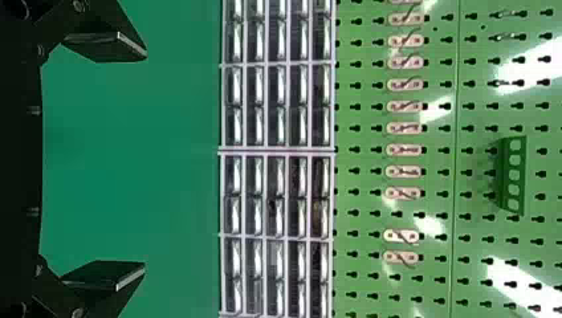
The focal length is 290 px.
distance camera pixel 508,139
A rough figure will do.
~603 mm
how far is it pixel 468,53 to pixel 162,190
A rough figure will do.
~686 mm
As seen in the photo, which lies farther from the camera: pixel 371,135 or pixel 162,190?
Pixel 371,135
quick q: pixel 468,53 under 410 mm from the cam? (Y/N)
N
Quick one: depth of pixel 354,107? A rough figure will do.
~682 mm
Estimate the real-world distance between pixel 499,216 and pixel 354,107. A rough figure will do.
~403 mm
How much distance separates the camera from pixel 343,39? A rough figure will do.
~667 mm
